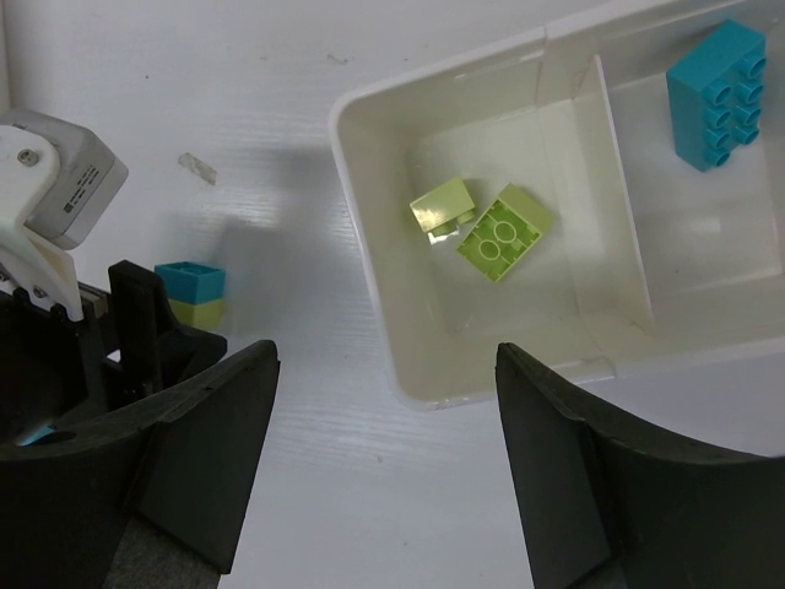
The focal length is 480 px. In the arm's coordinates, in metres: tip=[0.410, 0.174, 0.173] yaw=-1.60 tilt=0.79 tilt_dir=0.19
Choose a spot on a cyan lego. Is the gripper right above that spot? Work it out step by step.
Cyan lego: at (715, 85)
Where the gripper would land: (447, 297)
Error right in the picture ≈ 0.119 m
Error up in the picture ≈ 0.100 m
Picture right, in the arm's axes = (cos(yaw), sin(yaw)) = (cos(-1.60), sin(-1.60)) = (-0.029, -1.000)
Picture up, in the arm's axes = (-sin(yaw), cos(yaw)) = (1.000, -0.029)
Move = error right × picture right + error up × picture up = 0.119 × (-0.029, -1.000) + 0.100 × (1.000, -0.029) = (0.097, -0.122) m
Goal = tip + move = (0.410, 0.174) + (0.097, -0.122) = (0.507, 0.052) m
Distance to move = √(0.097² + (-0.122)²) = 0.156 m
Lined up (within 0.02 m)? 0.156 ≥ 0.02, so no
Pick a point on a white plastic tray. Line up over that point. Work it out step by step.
White plastic tray: at (655, 273)
Where the gripper would land: (447, 297)
Error right in the picture ≈ 0.119 m
Error up in the picture ≈ 0.016 m
Picture right, in the arm's axes = (cos(yaw), sin(yaw)) = (cos(-1.60), sin(-1.60)) = (-0.029, -1.000)
Picture up, in the arm's axes = (-sin(yaw), cos(yaw)) = (1.000, -0.029)
Move = error right × picture right + error up × picture up = 0.119 × (-0.029, -1.000) + 0.016 × (1.000, -0.029) = (0.013, -0.119) m
Goal = tip + move = (0.410, 0.174) + (0.013, -0.119) = (0.423, 0.055) m
Distance to move = √(0.013² + (-0.119)²) = 0.120 m
Already lined up (within 0.02 m)? 0.120 ≥ 0.02, so no
